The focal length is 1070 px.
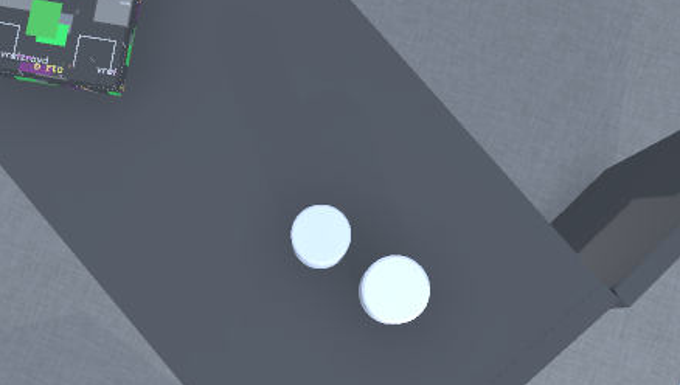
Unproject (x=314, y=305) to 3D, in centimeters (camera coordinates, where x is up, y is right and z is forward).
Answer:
(-6.5, -1.5, 61.7)

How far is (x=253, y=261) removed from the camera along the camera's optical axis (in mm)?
619

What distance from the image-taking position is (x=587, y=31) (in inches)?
49.98

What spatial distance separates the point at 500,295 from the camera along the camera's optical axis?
0.621 meters

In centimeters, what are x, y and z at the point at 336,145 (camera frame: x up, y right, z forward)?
(2.8, -0.2, 62.9)

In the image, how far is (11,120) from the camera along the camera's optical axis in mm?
625

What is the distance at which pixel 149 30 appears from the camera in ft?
2.080

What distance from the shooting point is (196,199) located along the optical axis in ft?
2.042

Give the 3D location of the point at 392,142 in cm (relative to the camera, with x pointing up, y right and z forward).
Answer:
(3.0, 3.1, 63.0)

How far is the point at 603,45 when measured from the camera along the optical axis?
1.268 meters

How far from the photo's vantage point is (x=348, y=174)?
0.627 metres

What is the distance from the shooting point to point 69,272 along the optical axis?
121.5 cm
